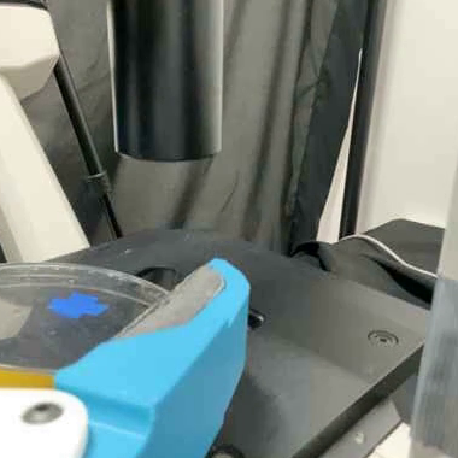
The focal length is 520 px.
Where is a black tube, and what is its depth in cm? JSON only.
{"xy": [351, 216], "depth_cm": 96.4}
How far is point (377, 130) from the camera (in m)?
0.96
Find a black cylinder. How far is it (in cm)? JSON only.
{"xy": [166, 5], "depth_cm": 18.6}
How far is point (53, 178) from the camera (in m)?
0.35
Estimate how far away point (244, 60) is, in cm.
91.8
